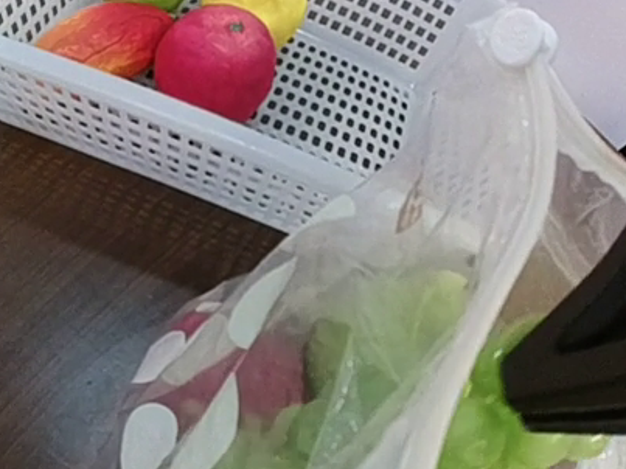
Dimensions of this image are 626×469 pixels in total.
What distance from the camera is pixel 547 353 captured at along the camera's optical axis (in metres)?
0.10

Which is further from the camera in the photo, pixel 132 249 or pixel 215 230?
pixel 215 230

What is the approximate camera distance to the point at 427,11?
386 mm

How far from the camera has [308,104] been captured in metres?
0.37

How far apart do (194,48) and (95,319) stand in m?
0.15

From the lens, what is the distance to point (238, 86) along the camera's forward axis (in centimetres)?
28.5

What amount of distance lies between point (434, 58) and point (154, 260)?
10.96 inches

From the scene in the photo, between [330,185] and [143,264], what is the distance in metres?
0.12

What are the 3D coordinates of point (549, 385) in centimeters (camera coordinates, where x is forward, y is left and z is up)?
(9.1, -4.6, -2.9)

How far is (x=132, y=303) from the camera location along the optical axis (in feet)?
0.85

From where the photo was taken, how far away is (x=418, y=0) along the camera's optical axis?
1.252 ft

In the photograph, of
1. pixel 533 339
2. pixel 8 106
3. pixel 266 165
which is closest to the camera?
pixel 533 339

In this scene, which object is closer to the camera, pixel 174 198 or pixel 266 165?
pixel 266 165

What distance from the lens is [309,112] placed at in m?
0.37

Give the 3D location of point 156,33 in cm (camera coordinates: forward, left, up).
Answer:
(30.1, 9.8, 12.6)

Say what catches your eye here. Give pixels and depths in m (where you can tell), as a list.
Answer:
- white perforated basket (322, 140)
- red apple (215, 59): 0.274 m

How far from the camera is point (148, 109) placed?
19.6 cm

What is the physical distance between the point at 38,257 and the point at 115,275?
0.04 meters
